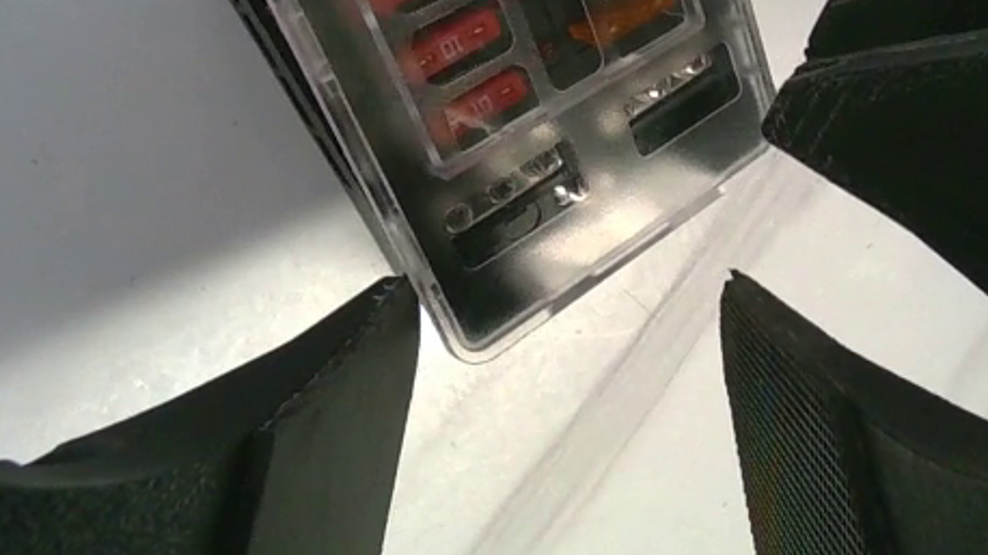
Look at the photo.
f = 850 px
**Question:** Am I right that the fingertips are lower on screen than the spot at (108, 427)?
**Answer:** no

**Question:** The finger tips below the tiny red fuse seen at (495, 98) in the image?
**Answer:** yes

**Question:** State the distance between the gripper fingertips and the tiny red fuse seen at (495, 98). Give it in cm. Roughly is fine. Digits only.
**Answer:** 3

